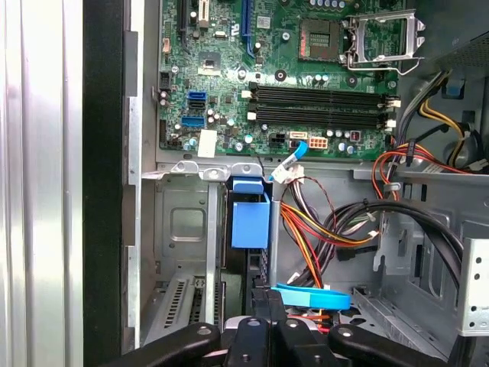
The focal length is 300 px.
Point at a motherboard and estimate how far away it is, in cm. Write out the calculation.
Location: (254, 72)
Opposite edges: (159, 76), (396, 80)
Size in pixels = sqrt((396 - 159)^2 + (80 - 76)^2) = 237 px
Physical size: about 24.2 cm
Depth = focal length * physical size / size in pixels = 300 * 24.2 / 237 = 30.6 cm
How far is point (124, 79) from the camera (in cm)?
14.6
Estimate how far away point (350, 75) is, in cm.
30.9
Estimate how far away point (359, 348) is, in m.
0.09
